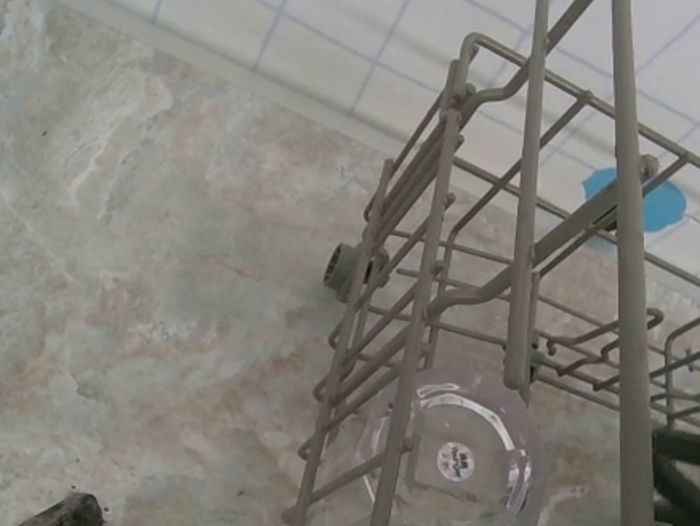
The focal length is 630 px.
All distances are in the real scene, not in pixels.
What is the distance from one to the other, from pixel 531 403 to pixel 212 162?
248mm

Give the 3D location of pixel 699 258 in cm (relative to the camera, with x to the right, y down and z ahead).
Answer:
(30.5, -0.4, 52.7)

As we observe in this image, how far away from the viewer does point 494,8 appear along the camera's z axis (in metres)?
0.40

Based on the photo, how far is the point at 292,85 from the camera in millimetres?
469

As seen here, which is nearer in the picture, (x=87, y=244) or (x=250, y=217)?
(x=87, y=244)

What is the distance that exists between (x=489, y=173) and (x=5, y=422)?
328 mm

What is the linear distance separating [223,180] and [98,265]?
93 mm

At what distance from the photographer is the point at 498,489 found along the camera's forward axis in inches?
7.72

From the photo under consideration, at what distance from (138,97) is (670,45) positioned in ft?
1.09

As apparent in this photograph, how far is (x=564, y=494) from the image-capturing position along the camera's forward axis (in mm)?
360

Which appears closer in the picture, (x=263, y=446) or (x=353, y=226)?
(x=263, y=446)

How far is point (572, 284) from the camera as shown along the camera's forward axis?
457mm

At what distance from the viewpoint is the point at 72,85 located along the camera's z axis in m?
0.39

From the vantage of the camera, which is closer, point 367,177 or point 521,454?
point 521,454

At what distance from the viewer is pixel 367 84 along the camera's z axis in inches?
18.29

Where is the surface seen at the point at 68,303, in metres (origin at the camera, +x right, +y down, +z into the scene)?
(-0.138, 0.021, 0.317)

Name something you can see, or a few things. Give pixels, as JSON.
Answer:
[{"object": "glass", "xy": [441, 475]}]

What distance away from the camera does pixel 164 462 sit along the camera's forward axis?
29.4 centimetres
